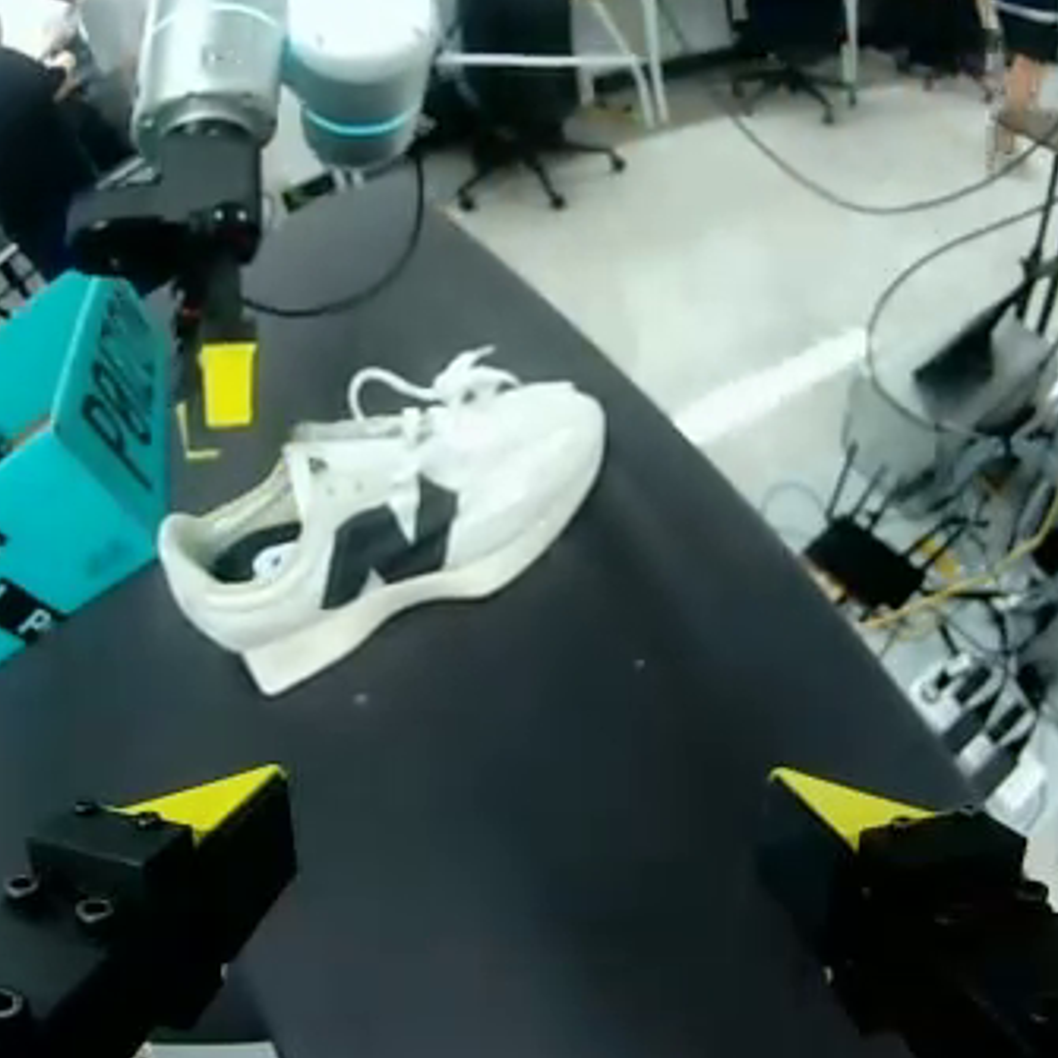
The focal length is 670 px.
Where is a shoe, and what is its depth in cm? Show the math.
Pixel: (399, 510)
Edges: (325, 423), (459, 599)
Size in pixels = sqrt((459 - 325)^2 + (599 - 423)^2) = 221 px
Actual size: about 13.2 cm
Depth = focal length * actual size / size in pixels = 670 * 13.2 / 221 = 40.0 cm
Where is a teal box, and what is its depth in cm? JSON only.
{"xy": [30, 494], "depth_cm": 39.5}
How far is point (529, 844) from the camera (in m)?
0.312
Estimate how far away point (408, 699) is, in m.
0.377
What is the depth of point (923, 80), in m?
2.831
